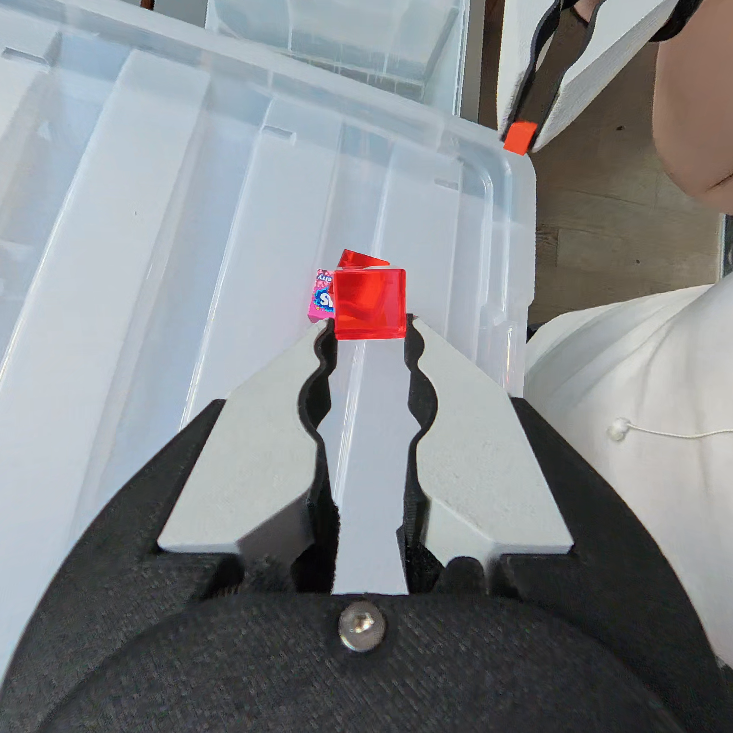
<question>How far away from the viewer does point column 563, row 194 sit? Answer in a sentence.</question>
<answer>The scene depth at point column 563, row 194 is 1.553 m.</answer>
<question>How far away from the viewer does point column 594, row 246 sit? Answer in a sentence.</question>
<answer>The scene depth at point column 594, row 246 is 1.569 m.</answer>
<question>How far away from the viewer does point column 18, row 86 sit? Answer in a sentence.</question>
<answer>The scene depth at point column 18, row 86 is 0.233 m.</answer>
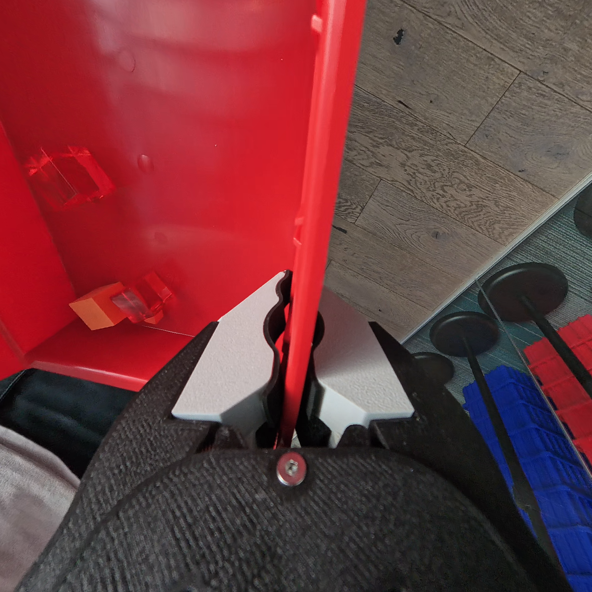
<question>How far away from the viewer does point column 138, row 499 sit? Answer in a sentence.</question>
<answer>The scene depth at point column 138, row 499 is 0.046 m.</answer>
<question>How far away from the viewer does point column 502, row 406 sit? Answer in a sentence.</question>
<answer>The scene depth at point column 502, row 406 is 1.018 m.</answer>
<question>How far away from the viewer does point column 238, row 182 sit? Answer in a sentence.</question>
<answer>The scene depth at point column 238, row 182 is 0.147 m.</answer>
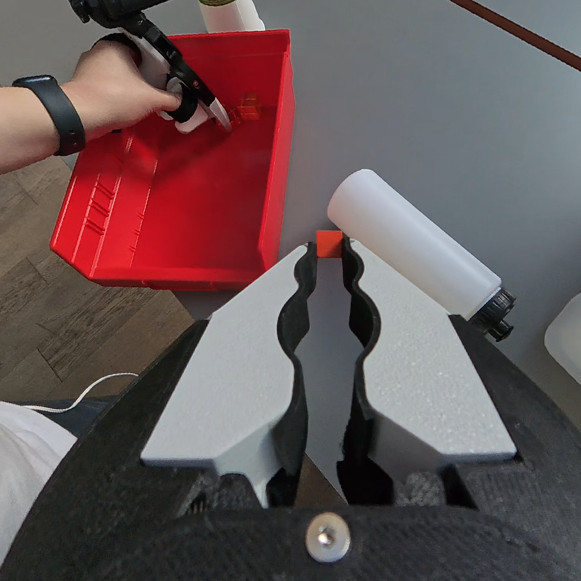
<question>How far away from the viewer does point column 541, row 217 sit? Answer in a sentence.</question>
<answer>The scene depth at point column 541, row 217 is 0.392 m.</answer>
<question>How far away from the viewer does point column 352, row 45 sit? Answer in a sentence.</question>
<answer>The scene depth at point column 352, row 45 is 0.532 m.</answer>
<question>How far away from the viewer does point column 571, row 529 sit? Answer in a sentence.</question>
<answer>The scene depth at point column 571, row 529 is 0.051 m.</answer>
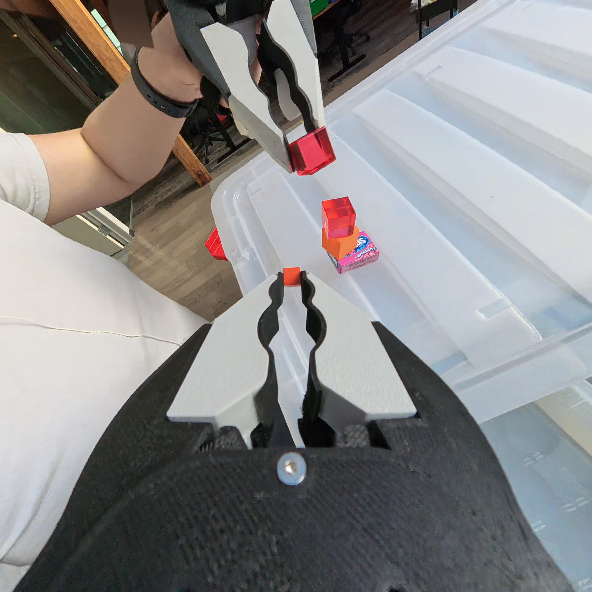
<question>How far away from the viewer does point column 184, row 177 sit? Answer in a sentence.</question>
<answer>The scene depth at point column 184, row 177 is 3.749 m.</answer>
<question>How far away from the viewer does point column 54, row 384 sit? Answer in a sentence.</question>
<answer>The scene depth at point column 54, row 384 is 0.204 m.</answer>
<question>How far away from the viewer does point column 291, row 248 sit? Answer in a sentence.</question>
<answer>The scene depth at point column 291, row 248 is 0.299 m.</answer>
